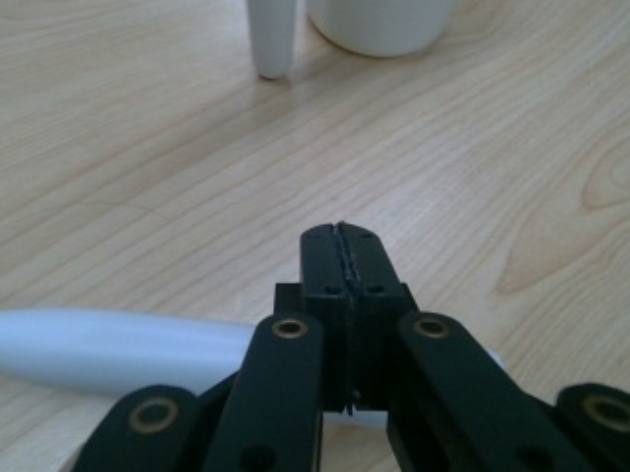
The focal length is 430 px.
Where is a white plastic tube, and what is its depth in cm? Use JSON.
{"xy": [71, 345], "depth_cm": 12.4}
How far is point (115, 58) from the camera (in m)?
0.192
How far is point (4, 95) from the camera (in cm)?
18.0
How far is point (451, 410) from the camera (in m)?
0.054
